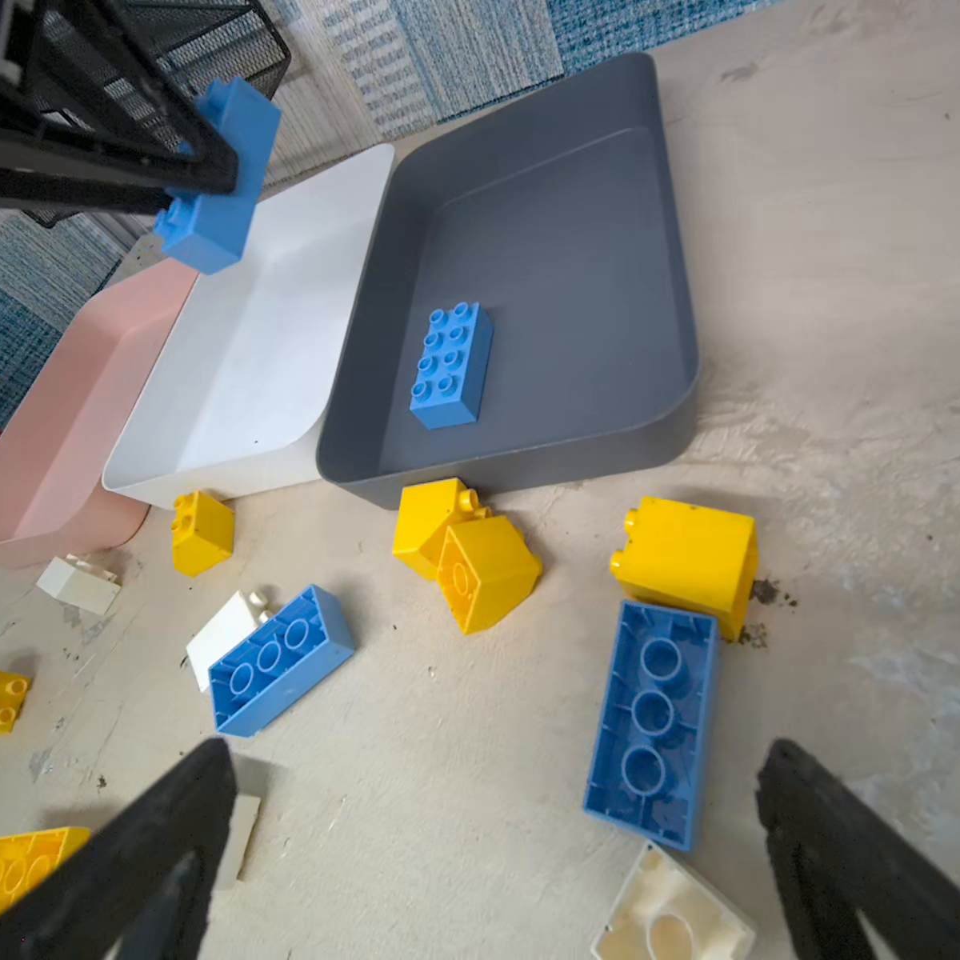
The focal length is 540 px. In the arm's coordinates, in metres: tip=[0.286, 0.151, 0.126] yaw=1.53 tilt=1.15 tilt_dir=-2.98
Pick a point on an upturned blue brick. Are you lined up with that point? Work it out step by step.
Upturned blue brick: pixel (650, 722)
Going straight down, the gripper lands at: (618, 829)
Gap right in the picture ≈ 0.013 m
Gap up in the picture ≈ 0.028 m
Picture right, in the arm's axes = (cos(yaw), sin(yaw)) = (cos(1.53), sin(1.53)) = (0.041, 0.999)
Picture up, in the arm's axes = (-sin(yaw), cos(yaw)) = (-0.999, 0.041)
Move = gap right × picture right + gap up × picture up = 0.013 × (0.041, 0.999) + 0.028 × (-0.999, 0.041) = (-0.027, 0.014) m
New position = tip + move = (0.286, 0.151) + (-0.027, 0.014) = (0.259, 0.165) m
Distance to move = √((-0.027)² + 0.014²) = 0.030 m
Lined up (within 0.02 m)? 0.030 ≥ 0.02, so no
